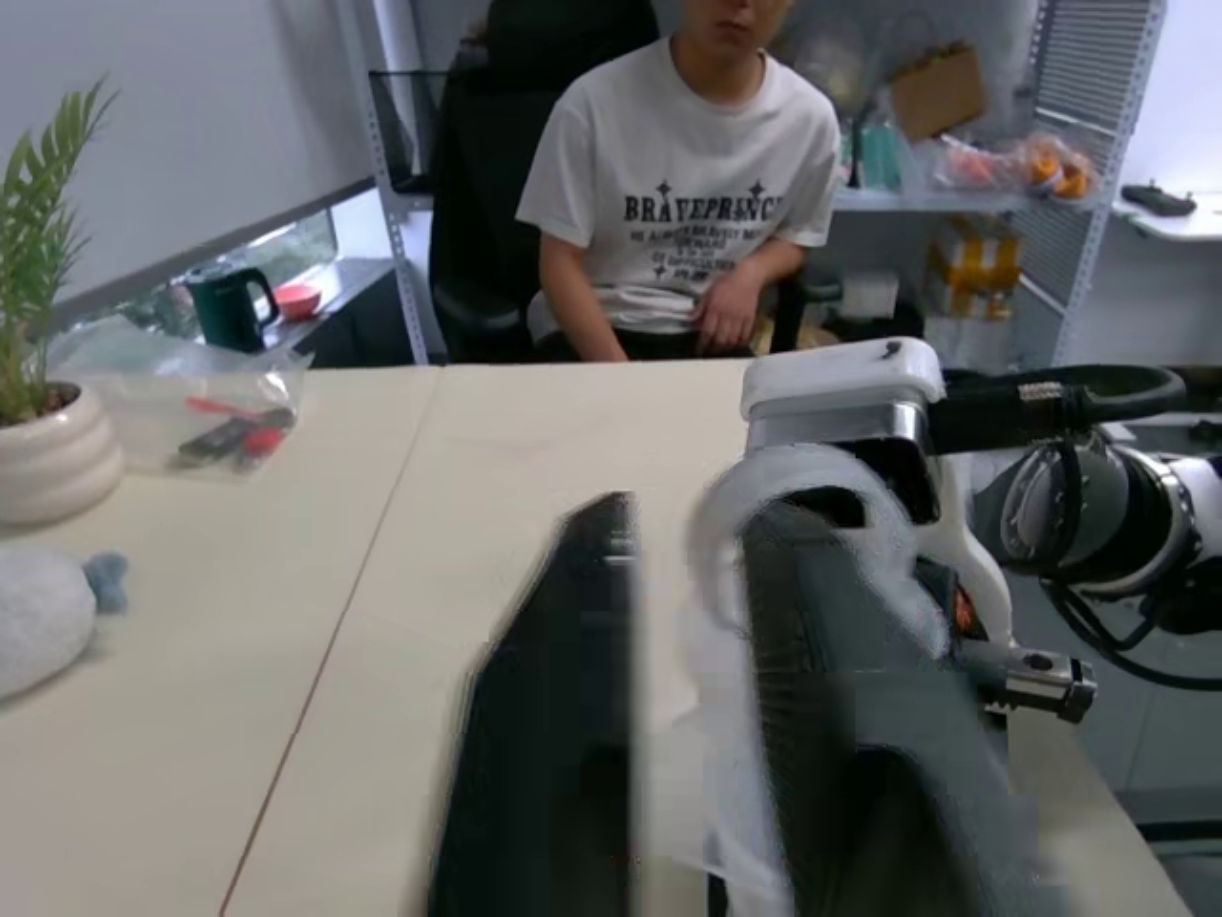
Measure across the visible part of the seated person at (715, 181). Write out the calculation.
Physical size ≈ 49.9 cm
Edge pixels: (527, 181), (837, 181)
Size in pixels = 837 − 527 = 310 px
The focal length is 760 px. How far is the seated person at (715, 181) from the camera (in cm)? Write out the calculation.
Depth = focal length × physical size / size in pixels = 760 × 49.9 / 310 = 122.3 cm
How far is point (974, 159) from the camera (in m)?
1.511
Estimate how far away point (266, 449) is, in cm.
59.6
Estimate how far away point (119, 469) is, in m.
0.556
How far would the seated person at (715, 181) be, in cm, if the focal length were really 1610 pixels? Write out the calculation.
Depth = focal length × physical size / size in pixels = 1610 × 49.9 / 310 = 259.2 cm
